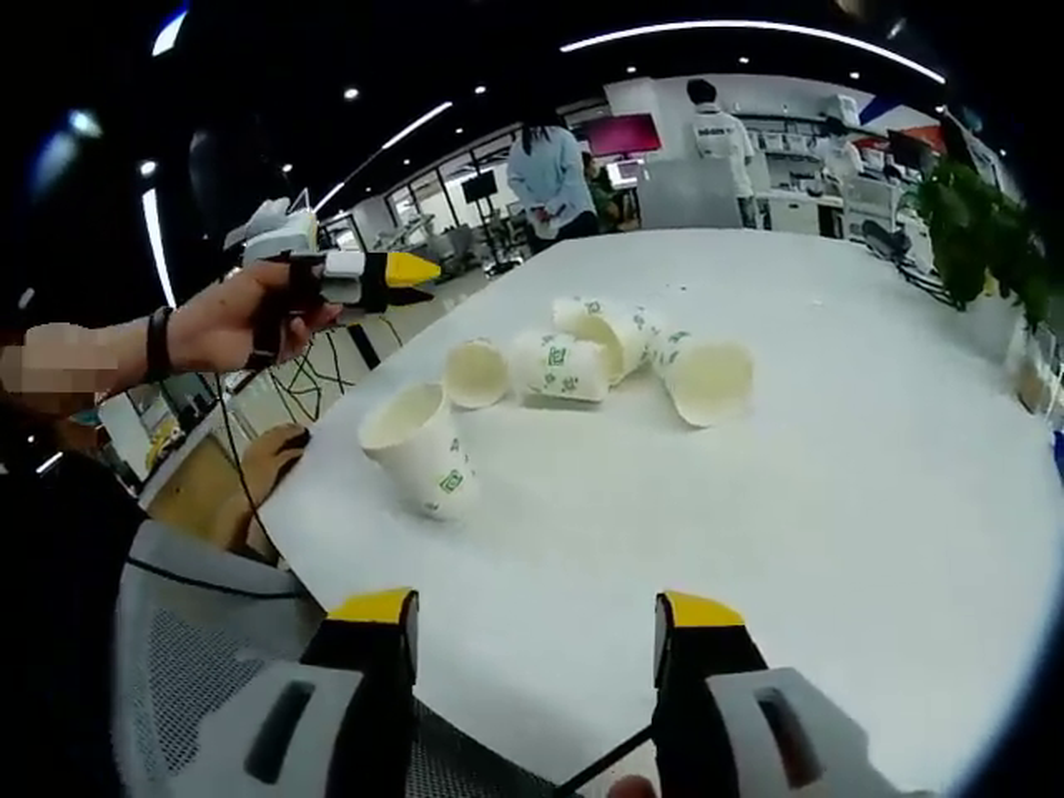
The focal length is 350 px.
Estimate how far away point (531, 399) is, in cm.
37.2
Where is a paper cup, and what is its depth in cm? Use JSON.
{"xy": [429, 449], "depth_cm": 22.2}
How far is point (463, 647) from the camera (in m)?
0.18
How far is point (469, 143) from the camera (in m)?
3.96
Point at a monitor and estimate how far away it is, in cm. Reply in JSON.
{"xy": [615, 133], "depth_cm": 195.7}
